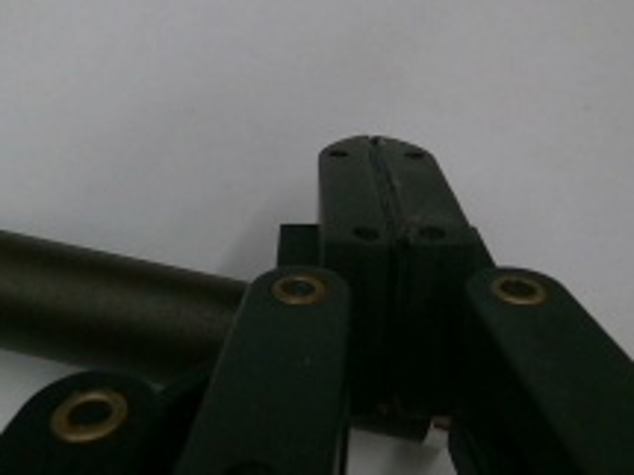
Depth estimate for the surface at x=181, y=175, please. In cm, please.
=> I'd estimate 12.7 centimetres.
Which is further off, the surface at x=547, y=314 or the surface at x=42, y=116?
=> I think the surface at x=42, y=116.
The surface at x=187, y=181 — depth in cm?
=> 12.7 centimetres, roughly.
